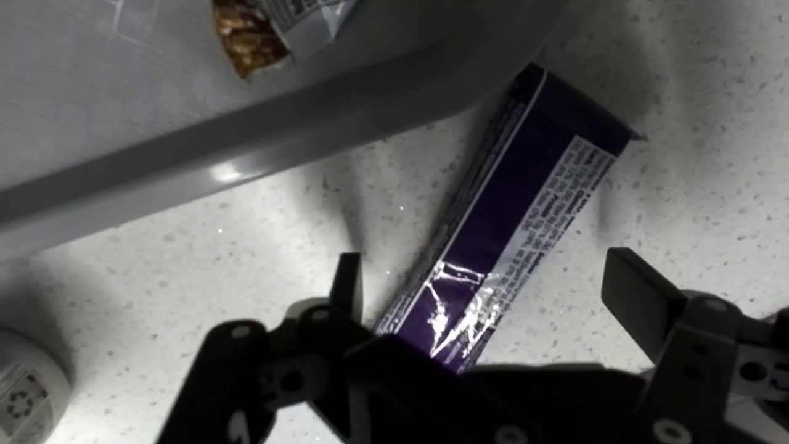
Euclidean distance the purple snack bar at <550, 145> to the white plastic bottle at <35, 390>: 19.8 centimetres
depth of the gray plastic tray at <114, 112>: 14.1 centimetres
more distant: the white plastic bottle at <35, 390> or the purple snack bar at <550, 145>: the white plastic bottle
